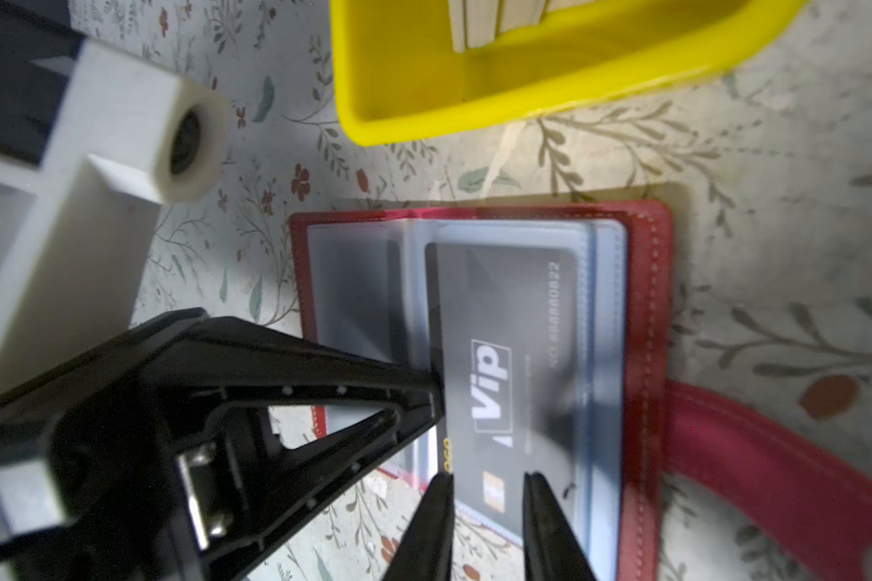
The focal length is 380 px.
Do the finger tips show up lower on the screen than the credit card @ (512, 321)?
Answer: yes
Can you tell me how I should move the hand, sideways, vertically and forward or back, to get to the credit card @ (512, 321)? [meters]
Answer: right 0.005 m, then up 0.030 m, then forward 0.029 m
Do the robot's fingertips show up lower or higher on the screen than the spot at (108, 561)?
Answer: higher
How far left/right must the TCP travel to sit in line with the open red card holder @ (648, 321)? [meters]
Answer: right 0.037 m
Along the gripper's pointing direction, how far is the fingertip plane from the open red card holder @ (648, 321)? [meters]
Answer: 0.016 m
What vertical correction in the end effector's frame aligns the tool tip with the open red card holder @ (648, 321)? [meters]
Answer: up 0.037 m
